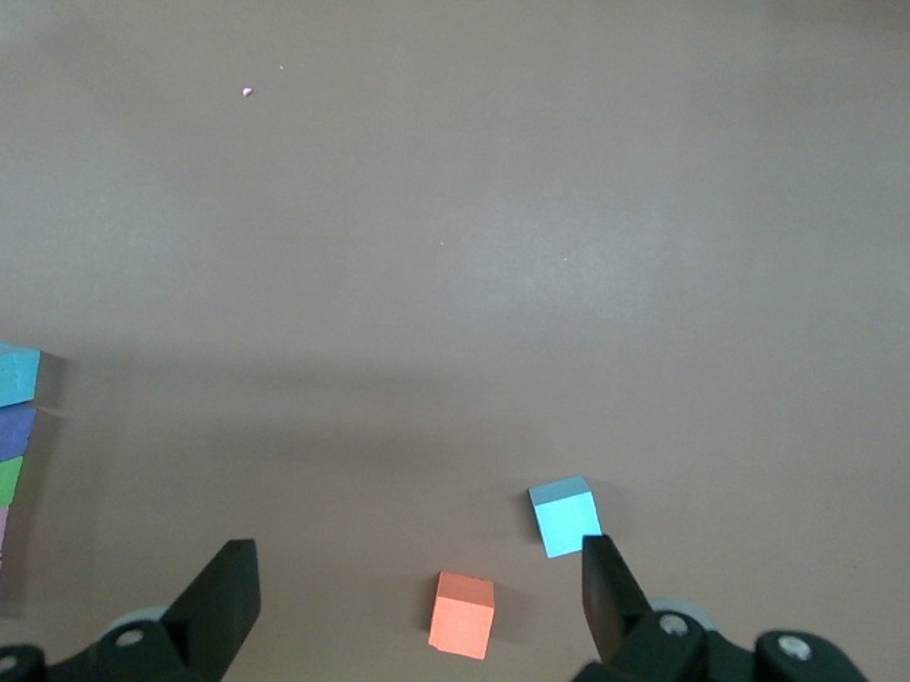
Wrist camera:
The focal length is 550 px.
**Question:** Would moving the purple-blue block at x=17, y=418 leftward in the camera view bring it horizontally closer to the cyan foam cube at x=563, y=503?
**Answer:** No

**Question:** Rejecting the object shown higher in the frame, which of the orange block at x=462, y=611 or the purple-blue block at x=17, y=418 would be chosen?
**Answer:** The orange block

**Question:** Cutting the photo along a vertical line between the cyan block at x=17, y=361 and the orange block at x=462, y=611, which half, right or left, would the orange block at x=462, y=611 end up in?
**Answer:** Right

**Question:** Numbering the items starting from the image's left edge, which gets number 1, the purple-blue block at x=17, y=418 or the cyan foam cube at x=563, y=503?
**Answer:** The purple-blue block

